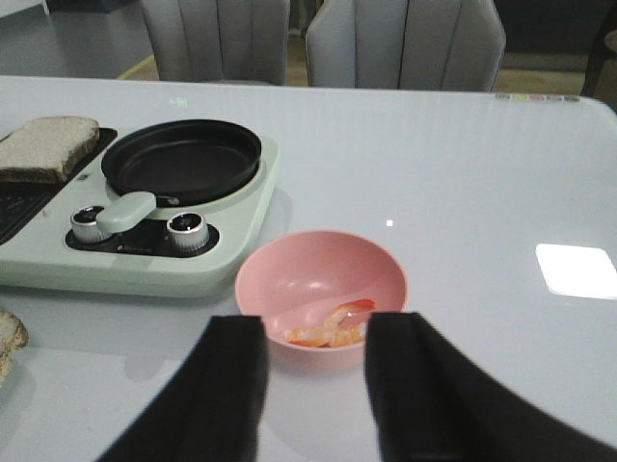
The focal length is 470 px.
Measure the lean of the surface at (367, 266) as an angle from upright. 30°
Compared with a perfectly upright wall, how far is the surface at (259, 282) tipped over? 28°
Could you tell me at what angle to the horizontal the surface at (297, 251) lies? 59°
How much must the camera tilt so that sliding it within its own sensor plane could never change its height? 53°
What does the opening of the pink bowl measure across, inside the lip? 12 centimetres
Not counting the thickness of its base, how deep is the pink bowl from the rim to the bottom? 5 centimetres
